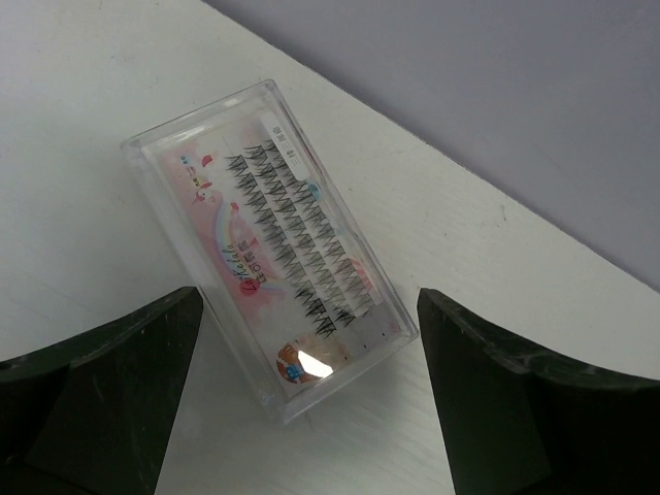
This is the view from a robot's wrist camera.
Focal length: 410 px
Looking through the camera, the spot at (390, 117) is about 182 mm away.
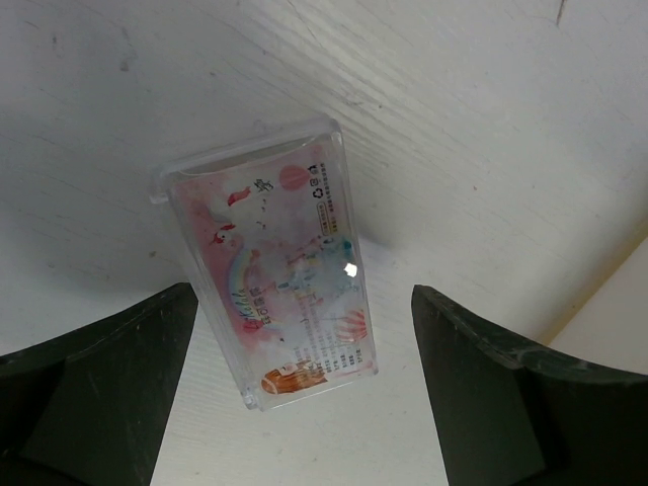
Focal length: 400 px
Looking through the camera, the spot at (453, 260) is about 177 mm away.
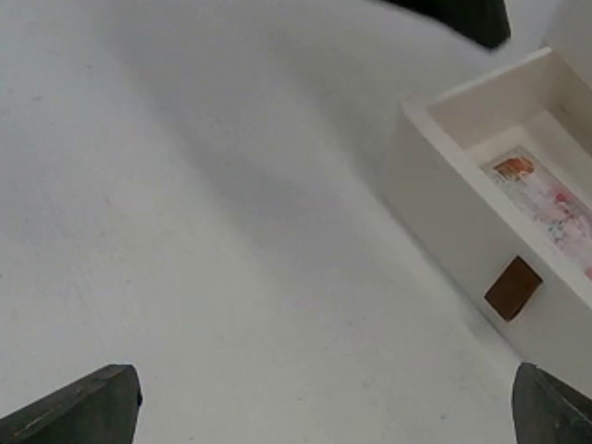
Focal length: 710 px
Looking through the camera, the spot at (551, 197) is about 463 mm away.
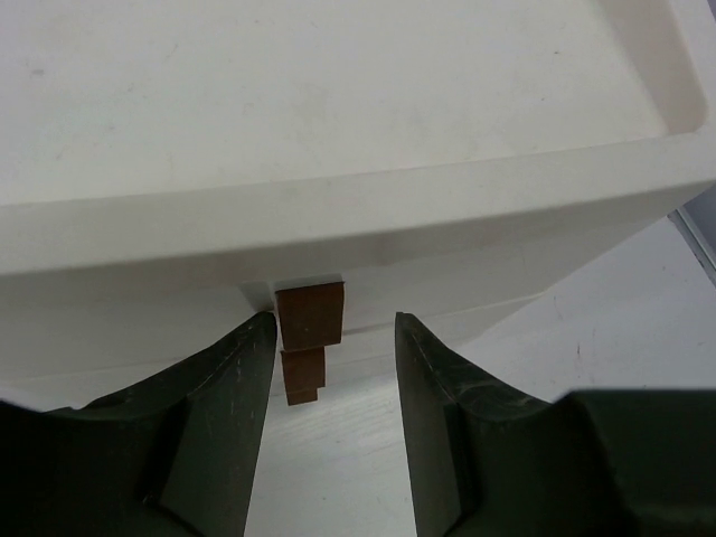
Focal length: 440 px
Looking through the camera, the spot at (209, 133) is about 150 mm away.
